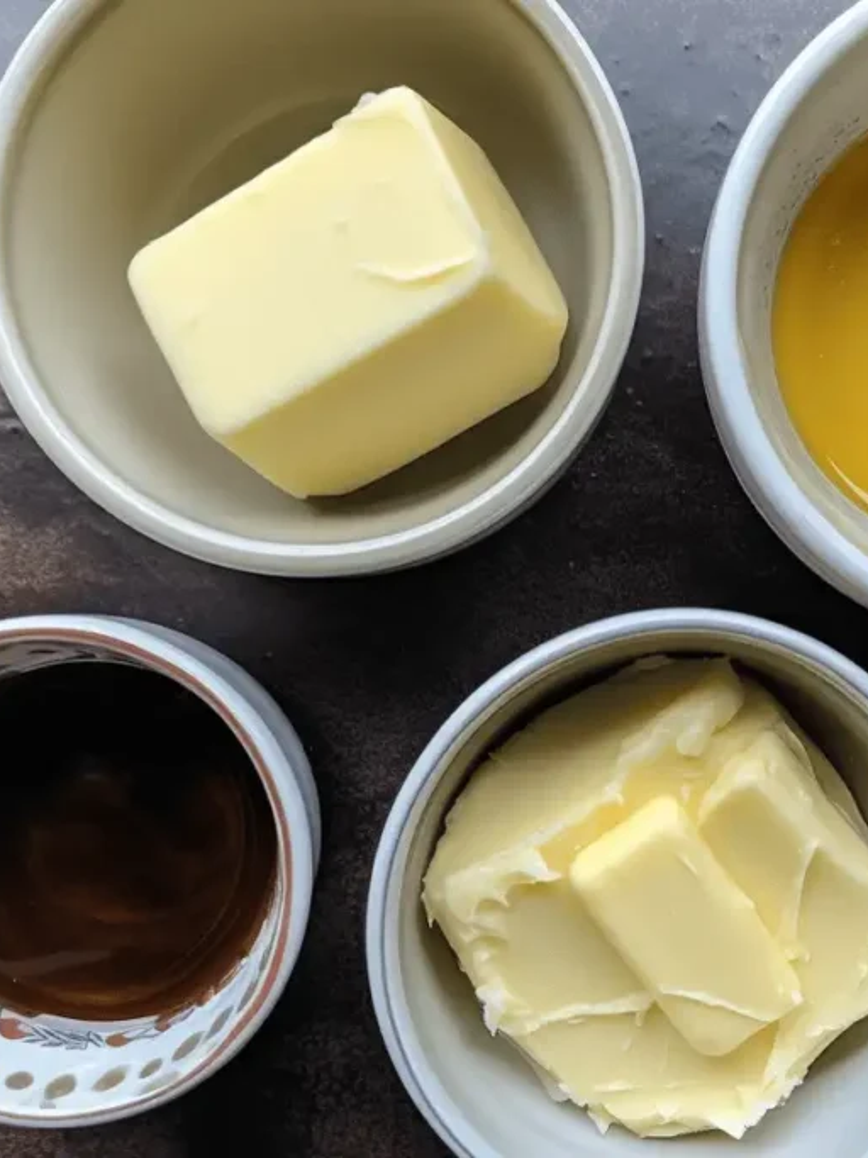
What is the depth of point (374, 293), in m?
0.240
